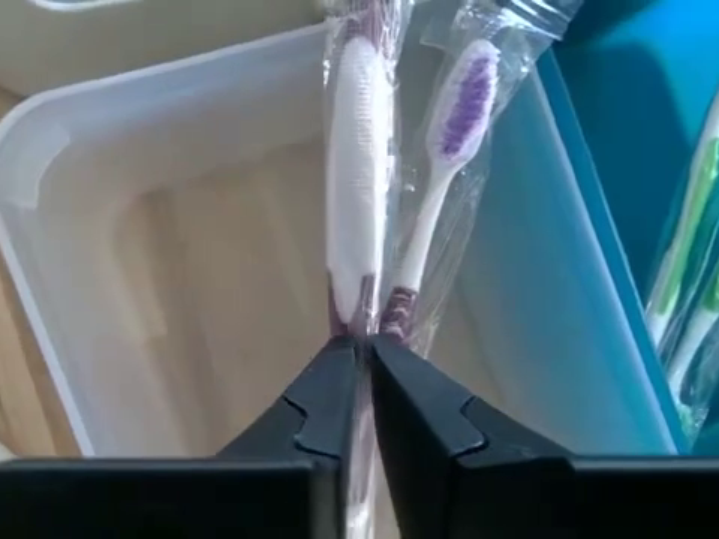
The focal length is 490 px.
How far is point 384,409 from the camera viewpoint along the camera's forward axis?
0.09 meters

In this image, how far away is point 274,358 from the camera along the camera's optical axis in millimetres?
164

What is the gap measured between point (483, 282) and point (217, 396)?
103 millimetres

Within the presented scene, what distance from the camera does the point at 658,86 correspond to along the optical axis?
0.21 metres

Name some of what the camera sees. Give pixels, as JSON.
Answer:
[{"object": "teal bin", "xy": [611, 195]}, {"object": "clear bin", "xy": [57, 165]}]

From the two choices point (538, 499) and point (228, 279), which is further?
point (228, 279)

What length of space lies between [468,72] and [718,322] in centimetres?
13.9

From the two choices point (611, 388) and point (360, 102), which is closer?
point (360, 102)

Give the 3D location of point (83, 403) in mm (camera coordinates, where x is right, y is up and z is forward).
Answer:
(-87, -42, 145)

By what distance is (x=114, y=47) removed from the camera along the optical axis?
15.3 centimetres

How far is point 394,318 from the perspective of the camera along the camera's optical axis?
125 mm

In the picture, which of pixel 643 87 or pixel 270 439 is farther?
pixel 643 87

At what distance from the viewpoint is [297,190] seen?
0.17 meters

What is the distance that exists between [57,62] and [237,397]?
0.12 metres

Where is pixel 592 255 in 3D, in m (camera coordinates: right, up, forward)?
(0.059, 0.004, 0.129)

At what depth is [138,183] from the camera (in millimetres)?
156

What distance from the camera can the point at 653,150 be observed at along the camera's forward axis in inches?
8.23

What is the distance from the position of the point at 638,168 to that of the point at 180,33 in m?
0.19
